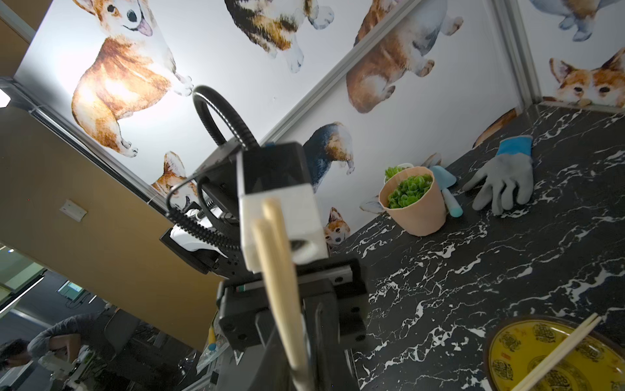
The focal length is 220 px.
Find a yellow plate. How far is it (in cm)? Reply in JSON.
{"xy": [539, 336], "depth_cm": 31.8}
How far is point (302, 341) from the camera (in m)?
0.072
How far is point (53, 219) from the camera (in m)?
0.825
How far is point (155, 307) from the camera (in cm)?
103.1
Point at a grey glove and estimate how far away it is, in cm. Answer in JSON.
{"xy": [506, 171], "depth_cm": 49.4}
